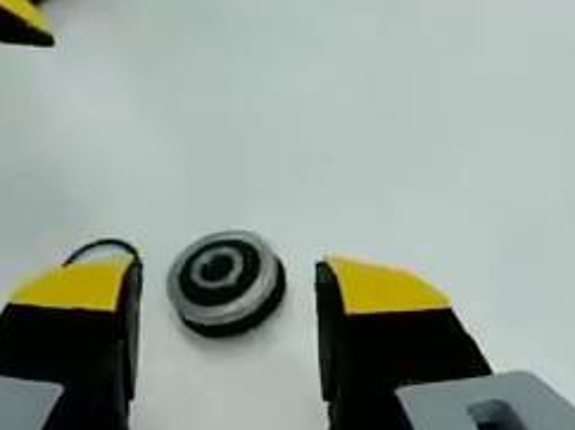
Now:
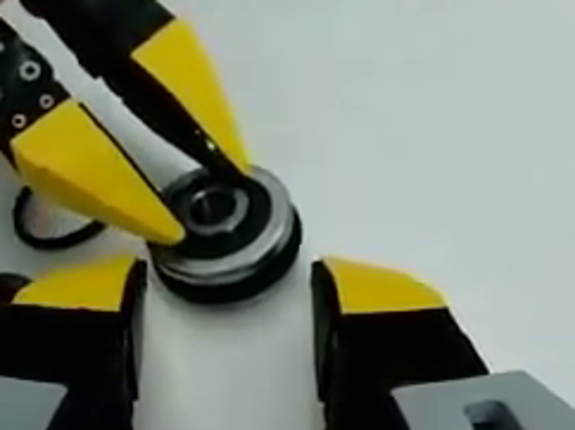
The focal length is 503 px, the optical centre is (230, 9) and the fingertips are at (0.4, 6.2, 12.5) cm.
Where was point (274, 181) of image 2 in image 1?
[262, 237]
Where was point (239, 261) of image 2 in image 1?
[240, 304]
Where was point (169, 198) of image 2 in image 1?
[183, 262]
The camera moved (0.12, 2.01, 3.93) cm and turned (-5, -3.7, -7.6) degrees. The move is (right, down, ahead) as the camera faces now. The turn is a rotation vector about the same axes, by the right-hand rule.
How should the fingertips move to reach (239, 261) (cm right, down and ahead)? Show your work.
Match in image 1: (240, 304)
Lens distortion: too large to triangulate
Estimated depth ≈ 11.5 cm
Right of the camera ≈ 0.2 cm
Down from the camera ≈ 6.3 cm
From the fingertips = (right, down, depth) − fingertips = (0.2, 6.3, 11.5) − (0.4, 6.2, 12.5) = (-0.2, 0.1, -1.0) cm
Between the fingers? yes
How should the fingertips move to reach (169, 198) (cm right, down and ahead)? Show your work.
Match in image 1: (183, 262)
Lens distortion: too large to triangulate
Estimated depth ≈ 13.5 cm
Right of the camera ≈ -1.7 cm
Down from the camera ≈ 5.3 cm
From the fingertips = (right, down, depth) − fingertips = (-1.7, 5.3, 13.5) − (0.4, 6.2, 12.5) = (-2.1, -0.9, 1.0) cm
Between the fingers? maybe
